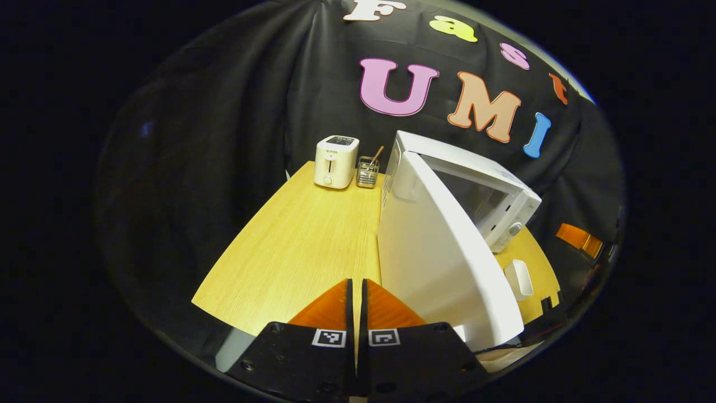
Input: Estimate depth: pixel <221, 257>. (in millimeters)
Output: 290 millimeters
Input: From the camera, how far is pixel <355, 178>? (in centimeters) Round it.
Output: 74 centimeters
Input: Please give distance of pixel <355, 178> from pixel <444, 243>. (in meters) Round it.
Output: 0.61 meters
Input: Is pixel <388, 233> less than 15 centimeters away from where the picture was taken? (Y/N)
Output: N
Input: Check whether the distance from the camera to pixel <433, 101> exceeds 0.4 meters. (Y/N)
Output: Y
